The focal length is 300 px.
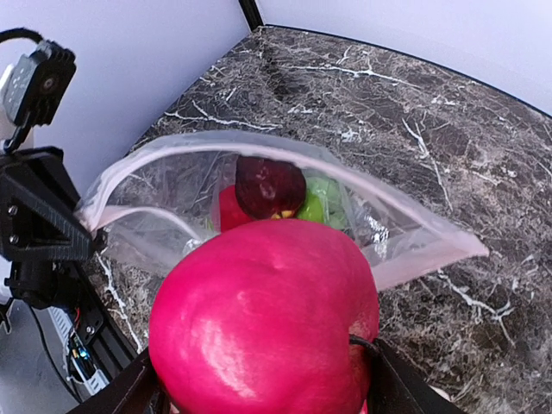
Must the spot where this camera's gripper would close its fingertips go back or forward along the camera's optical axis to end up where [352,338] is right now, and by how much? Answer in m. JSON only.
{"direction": "back", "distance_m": 0.024}

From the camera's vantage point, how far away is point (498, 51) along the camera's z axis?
1.167 feet

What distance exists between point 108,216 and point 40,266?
33.9 cm

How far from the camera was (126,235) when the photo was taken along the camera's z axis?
0.535 feet

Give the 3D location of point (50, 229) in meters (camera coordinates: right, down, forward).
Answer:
(-0.145, 0.015, 0.159)

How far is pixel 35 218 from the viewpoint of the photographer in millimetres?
157

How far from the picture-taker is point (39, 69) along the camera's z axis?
122 mm

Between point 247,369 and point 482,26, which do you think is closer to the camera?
point 247,369

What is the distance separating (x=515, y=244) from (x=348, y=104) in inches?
13.41

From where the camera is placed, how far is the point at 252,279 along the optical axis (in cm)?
6.1

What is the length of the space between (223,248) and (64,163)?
616 mm

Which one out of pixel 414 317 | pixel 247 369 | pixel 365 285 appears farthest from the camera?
pixel 414 317

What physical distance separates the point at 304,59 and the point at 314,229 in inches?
22.53

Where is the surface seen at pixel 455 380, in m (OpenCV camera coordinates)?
(0.213, 0.197, 0.249)

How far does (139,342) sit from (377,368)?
401 millimetres

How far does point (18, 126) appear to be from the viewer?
0.137 m

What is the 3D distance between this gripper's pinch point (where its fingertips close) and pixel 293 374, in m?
0.045

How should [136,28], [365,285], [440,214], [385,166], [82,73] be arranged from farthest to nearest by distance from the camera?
[136,28], [82,73], [385,166], [440,214], [365,285]

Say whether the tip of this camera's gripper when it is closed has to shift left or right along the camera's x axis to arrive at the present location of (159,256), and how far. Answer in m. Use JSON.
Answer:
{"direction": "left", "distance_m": 0.066}

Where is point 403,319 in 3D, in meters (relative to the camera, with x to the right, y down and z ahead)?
(0.157, 0.130, 0.302)

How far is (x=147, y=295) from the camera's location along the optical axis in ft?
1.353

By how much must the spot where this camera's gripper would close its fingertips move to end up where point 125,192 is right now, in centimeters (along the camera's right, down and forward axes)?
(-7.6, -6.0, 5.1)

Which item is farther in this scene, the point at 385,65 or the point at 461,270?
the point at 385,65

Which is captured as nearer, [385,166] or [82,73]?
[385,166]

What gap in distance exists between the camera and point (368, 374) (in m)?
0.081

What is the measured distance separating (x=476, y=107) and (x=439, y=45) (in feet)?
0.497

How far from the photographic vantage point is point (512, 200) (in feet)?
1.030
